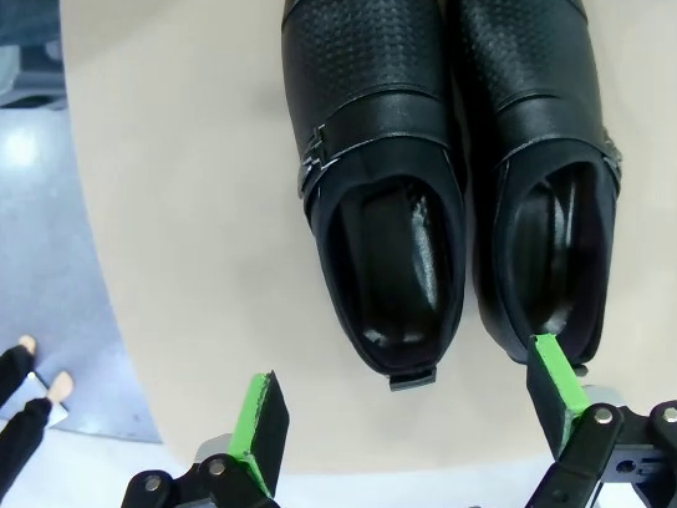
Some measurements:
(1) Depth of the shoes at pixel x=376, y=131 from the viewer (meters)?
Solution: Roughly 0.179 m
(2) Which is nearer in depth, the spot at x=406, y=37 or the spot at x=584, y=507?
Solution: The spot at x=584, y=507
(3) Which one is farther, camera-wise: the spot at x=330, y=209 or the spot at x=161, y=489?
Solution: The spot at x=330, y=209
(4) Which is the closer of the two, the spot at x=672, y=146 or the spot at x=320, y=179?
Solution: The spot at x=320, y=179
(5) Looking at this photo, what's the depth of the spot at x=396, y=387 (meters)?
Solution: Roughly 0.212 m
